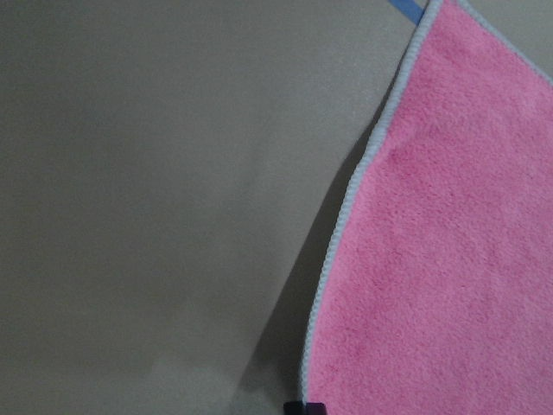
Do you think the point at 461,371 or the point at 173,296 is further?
the point at 461,371

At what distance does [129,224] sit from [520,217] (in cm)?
21.0

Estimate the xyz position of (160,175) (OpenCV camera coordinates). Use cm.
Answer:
(-4.8, -1.4, 16.5)

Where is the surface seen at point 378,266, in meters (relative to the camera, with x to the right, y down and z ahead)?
(0.050, 0.028, 0.196)

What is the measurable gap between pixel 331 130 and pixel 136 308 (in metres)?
0.118

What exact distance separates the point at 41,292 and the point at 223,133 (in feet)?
0.310

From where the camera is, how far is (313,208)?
189 millimetres

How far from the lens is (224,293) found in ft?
0.570

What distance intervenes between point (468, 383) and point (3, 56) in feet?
0.853

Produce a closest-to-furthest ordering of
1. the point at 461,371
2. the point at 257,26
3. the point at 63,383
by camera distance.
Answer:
1. the point at 63,383
2. the point at 257,26
3. the point at 461,371

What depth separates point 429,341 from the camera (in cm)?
20.4

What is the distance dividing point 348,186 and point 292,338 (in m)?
0.076

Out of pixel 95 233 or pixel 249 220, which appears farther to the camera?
pixel 249 220

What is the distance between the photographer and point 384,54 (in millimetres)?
204

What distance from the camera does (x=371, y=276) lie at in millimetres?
195

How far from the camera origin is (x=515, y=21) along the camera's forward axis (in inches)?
9.26

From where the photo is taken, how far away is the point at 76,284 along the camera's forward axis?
0.154 m

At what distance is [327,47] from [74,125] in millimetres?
118

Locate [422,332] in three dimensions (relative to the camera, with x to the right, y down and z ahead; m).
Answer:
(0.074, 0.062, 0.203)

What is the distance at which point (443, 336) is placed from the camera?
0.682 feet

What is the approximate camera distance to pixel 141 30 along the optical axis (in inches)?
6.45

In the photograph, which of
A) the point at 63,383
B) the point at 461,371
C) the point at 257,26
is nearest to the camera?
the point at 63,383

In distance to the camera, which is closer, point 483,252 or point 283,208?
point 283,208
